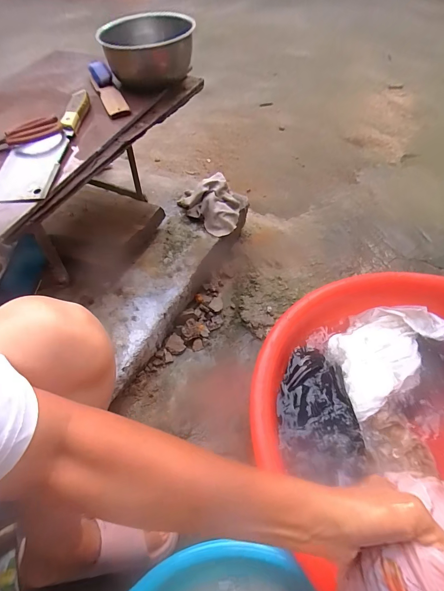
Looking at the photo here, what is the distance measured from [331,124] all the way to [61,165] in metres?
1.45

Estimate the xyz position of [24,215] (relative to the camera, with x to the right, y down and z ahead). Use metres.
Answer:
(-0.276, -0.110, 0.401)

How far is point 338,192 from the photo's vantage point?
46.92 inches

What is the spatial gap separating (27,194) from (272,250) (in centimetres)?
69.4

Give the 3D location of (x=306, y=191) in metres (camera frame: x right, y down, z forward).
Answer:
(0.307, -0.385, 1.184)

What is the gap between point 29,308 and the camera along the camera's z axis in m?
0.25

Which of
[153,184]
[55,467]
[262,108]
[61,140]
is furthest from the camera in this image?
[262,108]

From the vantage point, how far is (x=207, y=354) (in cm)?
69.8

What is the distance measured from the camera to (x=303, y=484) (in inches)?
9.20

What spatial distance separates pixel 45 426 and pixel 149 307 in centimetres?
44.6

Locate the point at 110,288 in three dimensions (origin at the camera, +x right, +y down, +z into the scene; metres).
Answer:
(-0.262, -0.015, 0.676)

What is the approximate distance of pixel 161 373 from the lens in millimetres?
634

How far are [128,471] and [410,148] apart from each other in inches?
64.49

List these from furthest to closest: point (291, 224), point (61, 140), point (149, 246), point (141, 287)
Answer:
point (291, 224), point (149, 246), point (141, 287), point (61, 140)

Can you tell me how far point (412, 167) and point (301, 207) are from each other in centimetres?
54.4

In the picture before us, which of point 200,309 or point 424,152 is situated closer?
point 200,309

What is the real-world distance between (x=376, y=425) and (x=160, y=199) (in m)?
0.78

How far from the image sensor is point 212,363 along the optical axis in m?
0.70

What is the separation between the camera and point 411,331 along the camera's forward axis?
66.9 cm

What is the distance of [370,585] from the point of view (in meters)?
0.23

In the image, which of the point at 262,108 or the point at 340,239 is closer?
the point at 340,239

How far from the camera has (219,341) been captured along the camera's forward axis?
723 millimetres

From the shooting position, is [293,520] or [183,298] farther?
[183,298]
